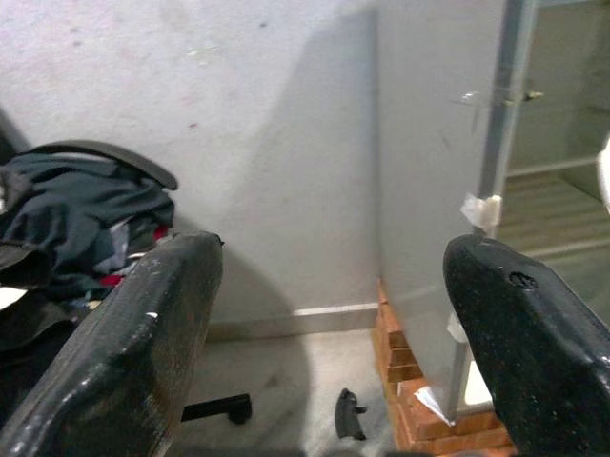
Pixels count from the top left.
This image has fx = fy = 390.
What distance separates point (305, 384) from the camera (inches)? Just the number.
39.4
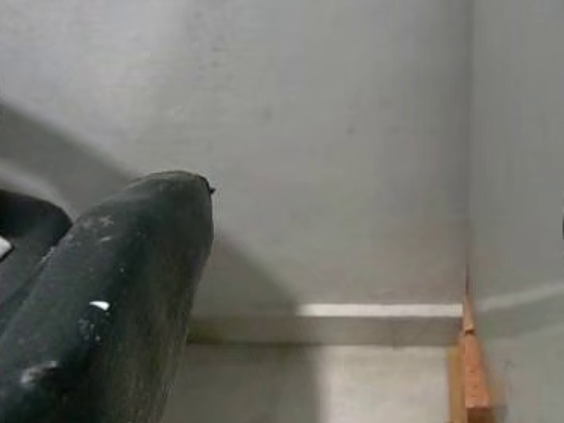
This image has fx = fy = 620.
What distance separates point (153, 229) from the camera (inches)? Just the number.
3.1
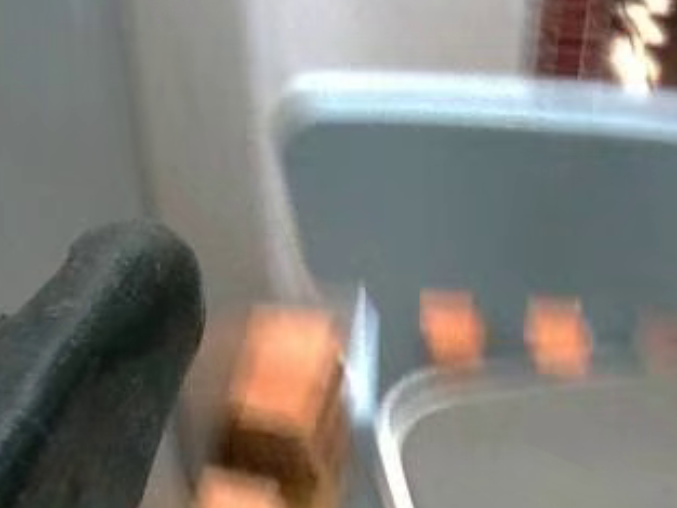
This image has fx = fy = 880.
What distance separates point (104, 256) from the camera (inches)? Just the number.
3.5
